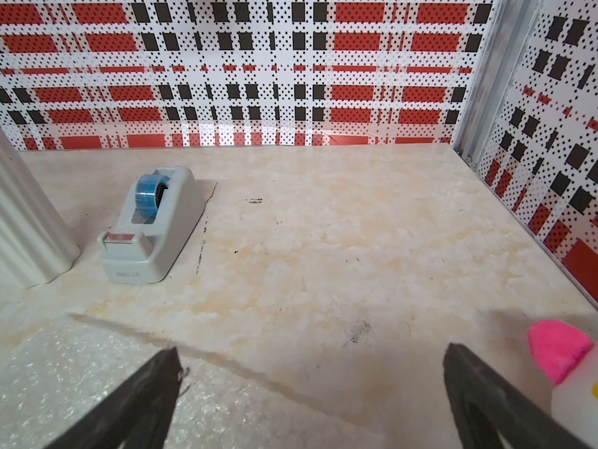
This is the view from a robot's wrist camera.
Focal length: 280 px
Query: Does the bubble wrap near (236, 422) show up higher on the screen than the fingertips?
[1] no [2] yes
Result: [1] no
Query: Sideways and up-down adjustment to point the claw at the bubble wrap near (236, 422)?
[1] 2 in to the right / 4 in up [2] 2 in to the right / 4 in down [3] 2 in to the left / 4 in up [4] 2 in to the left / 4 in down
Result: [4] 2 in to the left / 4 in down
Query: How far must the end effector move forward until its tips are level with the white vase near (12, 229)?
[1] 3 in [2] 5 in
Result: [2] 5 in
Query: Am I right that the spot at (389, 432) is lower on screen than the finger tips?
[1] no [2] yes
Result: [2] yes
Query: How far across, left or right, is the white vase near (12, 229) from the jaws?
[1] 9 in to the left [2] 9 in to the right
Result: [1] 9 in to the left
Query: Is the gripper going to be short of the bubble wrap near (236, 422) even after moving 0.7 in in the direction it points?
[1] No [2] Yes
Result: [2] Yes
